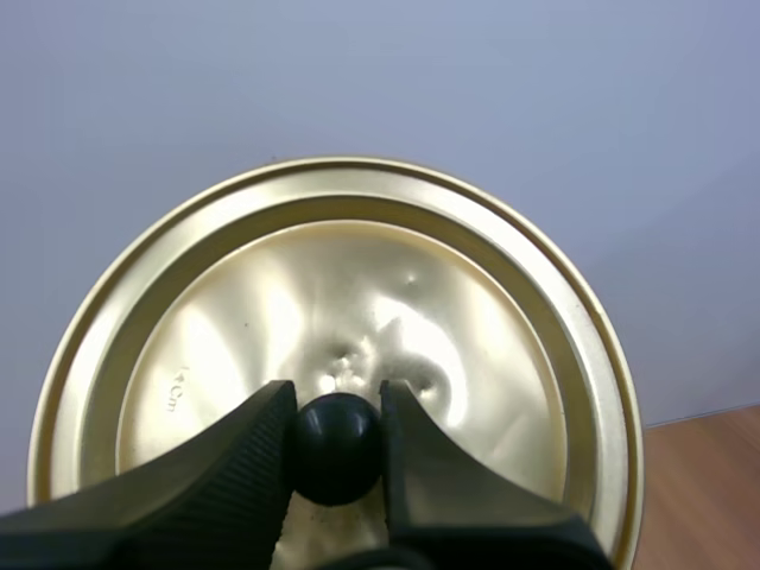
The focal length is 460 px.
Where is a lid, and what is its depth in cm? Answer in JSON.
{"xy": [323, 273], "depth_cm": 15.2}
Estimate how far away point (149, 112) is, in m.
0.237
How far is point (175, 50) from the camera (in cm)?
22.1
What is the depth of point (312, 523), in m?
0.131
